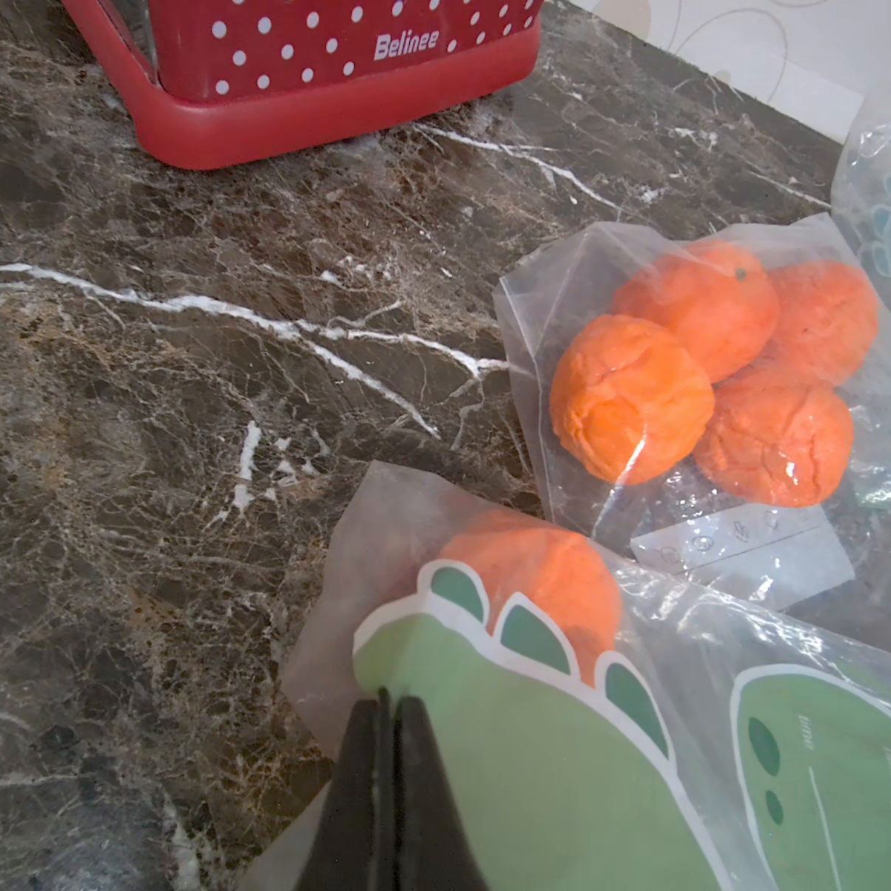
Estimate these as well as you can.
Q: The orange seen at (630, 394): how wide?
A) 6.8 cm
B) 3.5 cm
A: A)
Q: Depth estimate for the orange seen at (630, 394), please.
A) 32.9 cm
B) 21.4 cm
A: B)
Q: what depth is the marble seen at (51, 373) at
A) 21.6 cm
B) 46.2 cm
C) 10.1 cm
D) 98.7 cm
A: A)
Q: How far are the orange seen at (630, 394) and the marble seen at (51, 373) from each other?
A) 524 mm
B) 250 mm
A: B)
